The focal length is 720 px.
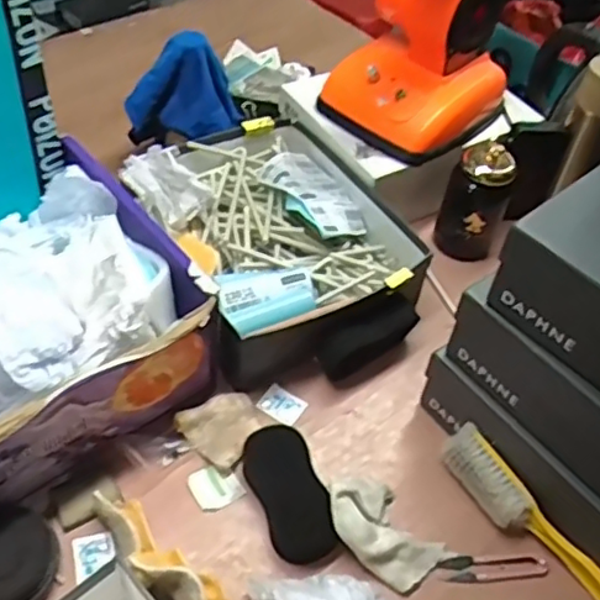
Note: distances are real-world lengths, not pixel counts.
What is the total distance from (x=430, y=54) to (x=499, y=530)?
0.539 m

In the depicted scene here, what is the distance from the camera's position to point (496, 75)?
919 millimetres

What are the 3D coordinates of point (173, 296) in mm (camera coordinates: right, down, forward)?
(-124, -3, 712)

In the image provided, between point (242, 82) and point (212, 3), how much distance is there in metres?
0.324

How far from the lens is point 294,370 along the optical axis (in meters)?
0.802

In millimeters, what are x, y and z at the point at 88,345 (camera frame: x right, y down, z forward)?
(-194, 41, 665)

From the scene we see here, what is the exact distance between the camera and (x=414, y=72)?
87.0 centimetres

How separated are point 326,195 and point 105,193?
271mm

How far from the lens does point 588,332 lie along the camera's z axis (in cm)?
56.1

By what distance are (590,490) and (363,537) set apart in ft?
0.665

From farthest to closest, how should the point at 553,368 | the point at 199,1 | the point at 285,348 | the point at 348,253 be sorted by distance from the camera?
the point at 199,1, the point at 348,253, the point at 285,348, the point at 553,368

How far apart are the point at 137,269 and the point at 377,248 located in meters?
0.321

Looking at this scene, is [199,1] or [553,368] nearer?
[553,368]

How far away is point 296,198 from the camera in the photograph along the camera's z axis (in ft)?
2.797

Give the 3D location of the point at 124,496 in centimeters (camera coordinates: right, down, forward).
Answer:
(-16.9, 18.9, 70.1)

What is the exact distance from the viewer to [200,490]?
0.707 metres

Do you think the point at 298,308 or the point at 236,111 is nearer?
the point at 298,308

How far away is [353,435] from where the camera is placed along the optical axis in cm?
75.9

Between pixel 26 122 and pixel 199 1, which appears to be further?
pixel 199 1

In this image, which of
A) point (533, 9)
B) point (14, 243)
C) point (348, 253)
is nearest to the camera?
point (14, 243)

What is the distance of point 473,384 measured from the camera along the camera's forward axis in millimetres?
702

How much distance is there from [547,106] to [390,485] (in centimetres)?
59.7

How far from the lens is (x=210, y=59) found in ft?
2.930
